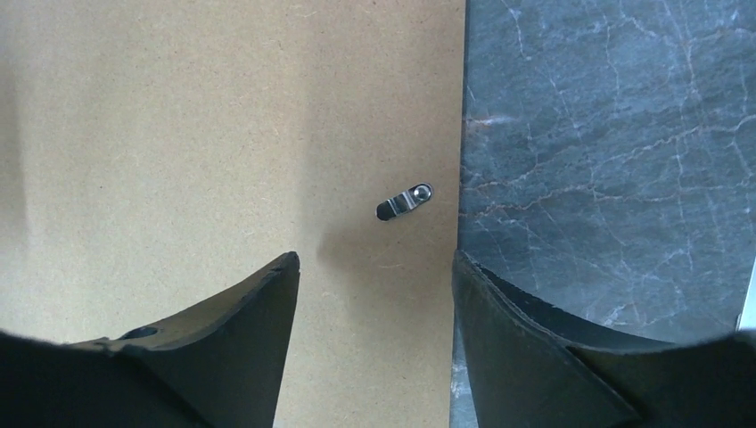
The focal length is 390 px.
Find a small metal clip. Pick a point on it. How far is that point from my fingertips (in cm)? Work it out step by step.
Where the fingertips would meet: pixel (373, 259), depth ≈ 14.9 cm
Small metal clip: pixel (398, 205), depth ≈ 15.4 cm
Forward = object depth − fingertip depth = 15.4 − 14.9 = 0.5 cm
Right of the fingertips ≈ 1.0 cm
Down from the fingertips ≈ -2.1 cm
Straight-line distance = √(forward² + right² + down²) = √(0.5² + 1.0² + (-2.1)²) = 2.4 cm
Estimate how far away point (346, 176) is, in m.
0.157
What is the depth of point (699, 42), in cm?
12.4
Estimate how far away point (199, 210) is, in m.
0.176
